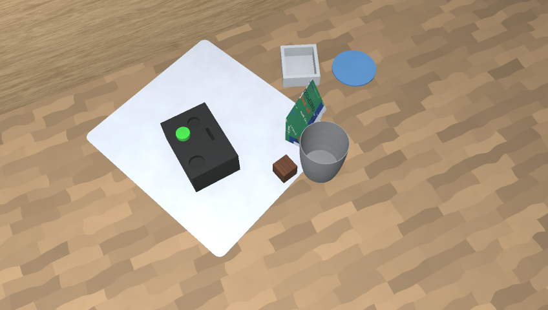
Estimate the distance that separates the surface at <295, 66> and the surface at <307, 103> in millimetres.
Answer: 155
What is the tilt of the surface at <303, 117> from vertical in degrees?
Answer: 26
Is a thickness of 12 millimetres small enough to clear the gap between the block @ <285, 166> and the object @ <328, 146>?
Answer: no
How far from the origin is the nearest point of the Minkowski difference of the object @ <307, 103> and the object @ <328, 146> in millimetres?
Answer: 20
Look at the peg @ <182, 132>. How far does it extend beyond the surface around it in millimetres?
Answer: 9
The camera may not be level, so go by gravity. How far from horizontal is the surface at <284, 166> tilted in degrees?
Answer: 0
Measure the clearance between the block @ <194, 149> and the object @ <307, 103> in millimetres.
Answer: 118
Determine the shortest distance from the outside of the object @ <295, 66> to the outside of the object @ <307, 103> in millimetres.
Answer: 45
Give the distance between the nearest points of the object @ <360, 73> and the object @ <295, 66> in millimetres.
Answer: 35
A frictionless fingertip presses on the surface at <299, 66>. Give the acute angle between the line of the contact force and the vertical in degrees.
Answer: 0
